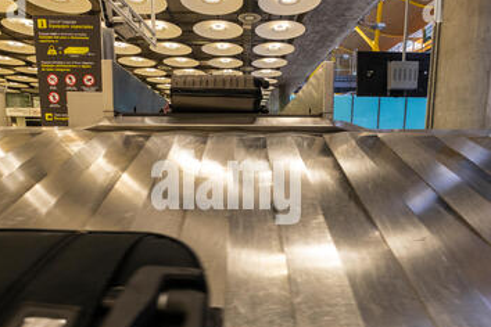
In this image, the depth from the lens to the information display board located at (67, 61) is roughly 4.89 m.
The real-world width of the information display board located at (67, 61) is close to 0.84 m.
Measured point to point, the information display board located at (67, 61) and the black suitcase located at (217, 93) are 3.33 m apart.
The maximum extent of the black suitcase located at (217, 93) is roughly 0.60 m.
